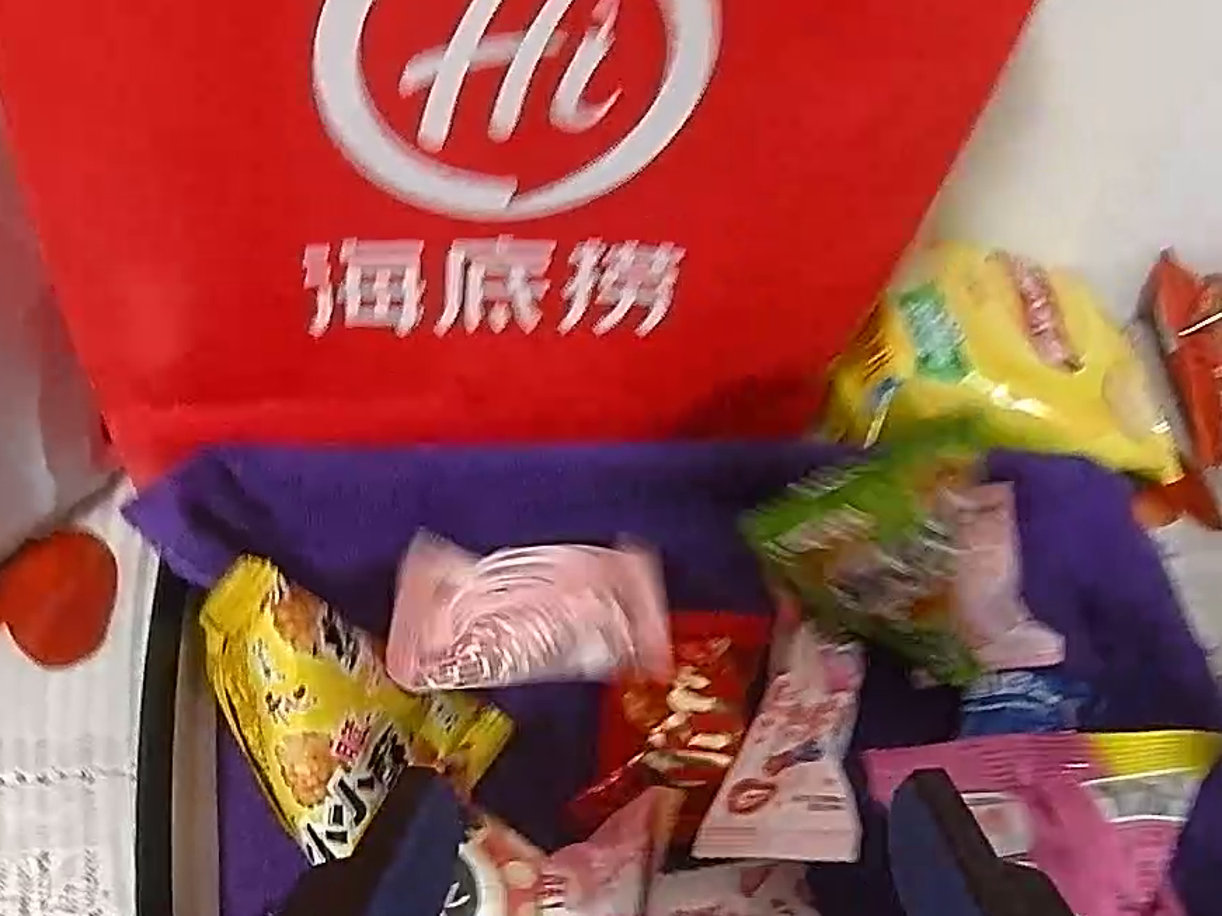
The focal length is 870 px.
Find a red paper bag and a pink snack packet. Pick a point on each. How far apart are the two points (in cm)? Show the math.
Red paper bag: pixel (505, 10), depth ≈ 14.4 cm
Pink snack packet: pixel (529, 610), depth ≈ 22.8 cm
Offset across the image ≈ 12.2 cm
Depth offset = 22.8 - 14.4 = 8.4 cm
Distance = √(offset across the image² + depth offset²) = √(12.2² + 8.4²) = 14.8 cm
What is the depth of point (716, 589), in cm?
27.3
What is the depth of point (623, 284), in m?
0.21
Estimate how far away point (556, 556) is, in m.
0.24
